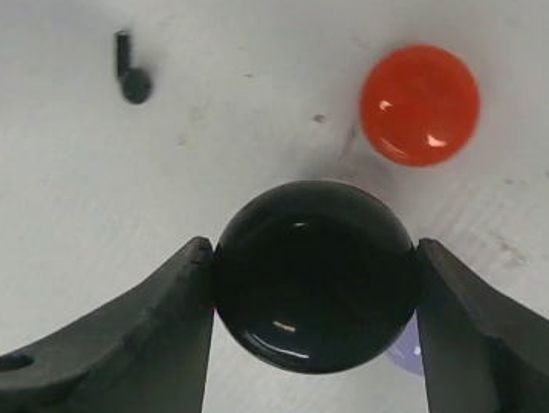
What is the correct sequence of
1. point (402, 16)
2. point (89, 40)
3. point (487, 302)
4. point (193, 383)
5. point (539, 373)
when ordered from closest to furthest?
1. point (539, 373)
2. point (487, 302)
3. point (193, 383)
4. point (402, 16)
5. point (89, 40)

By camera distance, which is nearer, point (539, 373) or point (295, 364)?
point (539, 373)

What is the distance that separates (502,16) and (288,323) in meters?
0.17

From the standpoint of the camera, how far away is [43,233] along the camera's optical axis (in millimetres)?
282

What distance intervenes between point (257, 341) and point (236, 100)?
0.14 meters

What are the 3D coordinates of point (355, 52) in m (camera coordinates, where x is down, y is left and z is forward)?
(-0.066, -0.035, 0.250)

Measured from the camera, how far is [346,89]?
25.3 centimetres

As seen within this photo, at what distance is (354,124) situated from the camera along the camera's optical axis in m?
0.25

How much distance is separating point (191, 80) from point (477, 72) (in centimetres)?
12.3

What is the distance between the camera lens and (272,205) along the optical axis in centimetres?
13.5

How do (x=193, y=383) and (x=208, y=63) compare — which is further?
(x=208, y=63)

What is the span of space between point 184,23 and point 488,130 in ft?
0.46

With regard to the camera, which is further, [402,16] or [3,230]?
[3,230]

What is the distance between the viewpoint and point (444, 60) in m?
0.23

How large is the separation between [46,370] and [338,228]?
0.07 m

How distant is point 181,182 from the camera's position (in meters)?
0.27

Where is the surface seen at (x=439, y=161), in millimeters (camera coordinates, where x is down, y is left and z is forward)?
(-18, -67, 236)

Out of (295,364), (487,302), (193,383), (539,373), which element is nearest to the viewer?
(539,373)

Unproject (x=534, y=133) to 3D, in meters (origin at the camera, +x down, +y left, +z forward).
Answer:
(-0.031, -0.110, 0.243)

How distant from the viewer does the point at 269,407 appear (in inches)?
10.91

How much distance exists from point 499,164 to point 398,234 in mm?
135

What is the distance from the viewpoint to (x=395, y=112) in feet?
0.76

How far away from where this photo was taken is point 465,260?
0.26m
